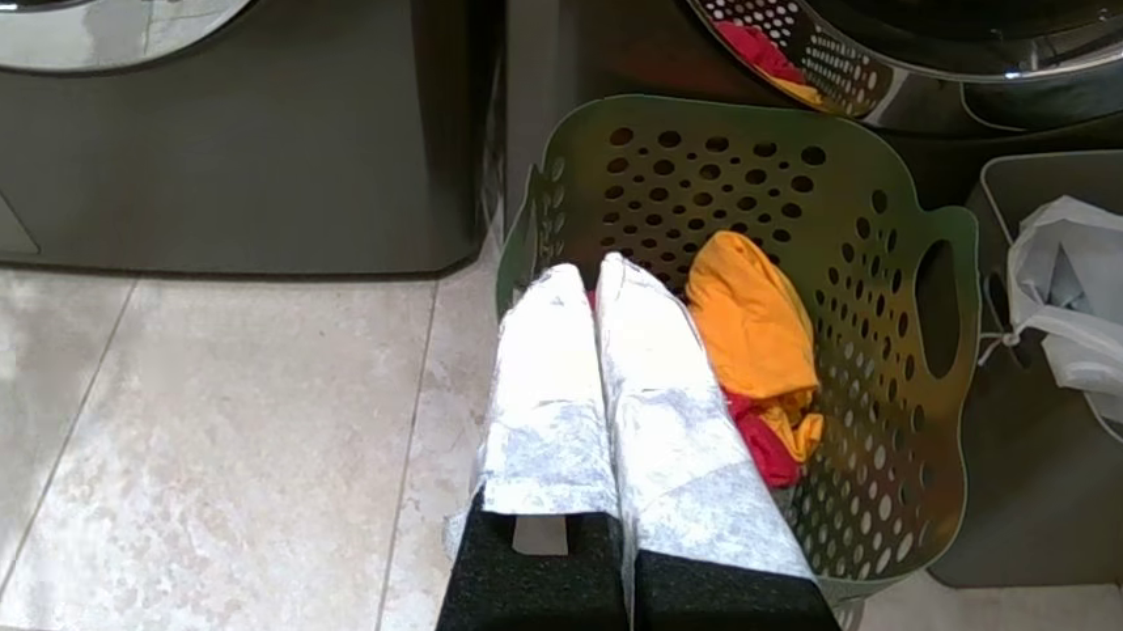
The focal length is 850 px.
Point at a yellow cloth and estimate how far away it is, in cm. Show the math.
Position in the image: (754, 324)
Edge pixels: (716, 233), (807, 455)
Span in the image = √((807 - 716)² + (455 - 233)²) = 240 px
Physical span ≈ 20.6 cm
Distance = focal length × physical span / span in the image = 850 × 20.6 / 240 = 73.0 cm
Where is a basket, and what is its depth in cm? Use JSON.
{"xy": [666, 170], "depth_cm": 71.5}
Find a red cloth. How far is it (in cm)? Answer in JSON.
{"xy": [754, 46], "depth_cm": 62.2}
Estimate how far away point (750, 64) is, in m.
0.636
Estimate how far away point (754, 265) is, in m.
0.747
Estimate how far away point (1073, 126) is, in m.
0.644
